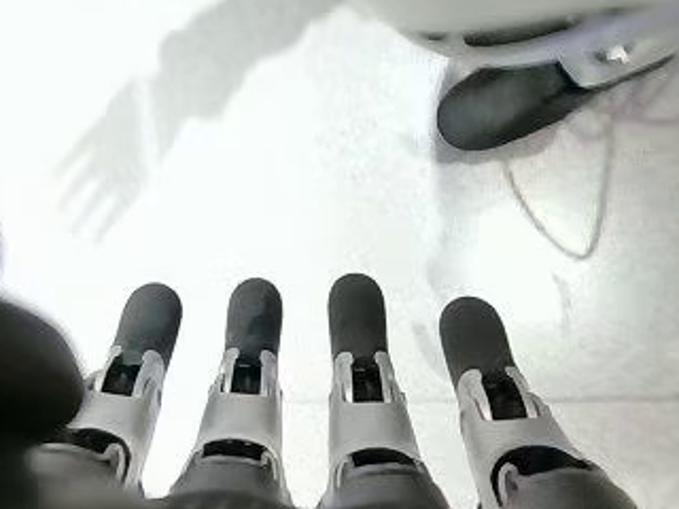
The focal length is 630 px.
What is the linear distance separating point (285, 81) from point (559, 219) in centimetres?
27.4

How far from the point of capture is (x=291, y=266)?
63.0 cm

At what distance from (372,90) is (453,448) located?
1.109 feet

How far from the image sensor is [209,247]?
2.138ft

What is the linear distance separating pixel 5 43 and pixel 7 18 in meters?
0.026

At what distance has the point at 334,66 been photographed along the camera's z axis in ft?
1.982

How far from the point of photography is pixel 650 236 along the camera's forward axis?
1.795 feet

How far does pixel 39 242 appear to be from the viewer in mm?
694

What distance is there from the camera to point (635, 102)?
21.42 inches

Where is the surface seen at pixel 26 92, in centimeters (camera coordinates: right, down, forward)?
(-34.5, -18.0, 68.5)

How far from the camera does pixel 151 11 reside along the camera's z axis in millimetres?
646

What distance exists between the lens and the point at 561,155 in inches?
22.08

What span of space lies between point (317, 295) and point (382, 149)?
0.490 feet

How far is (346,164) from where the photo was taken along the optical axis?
60.8cm

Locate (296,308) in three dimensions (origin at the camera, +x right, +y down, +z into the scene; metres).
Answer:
(-0.044, 0.054, 0.631)

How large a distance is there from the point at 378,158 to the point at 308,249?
10.7cm

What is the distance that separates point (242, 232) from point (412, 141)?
18.5 centimetres

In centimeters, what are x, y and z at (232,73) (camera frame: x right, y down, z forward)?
(-10.6, -17.6, 63.2)
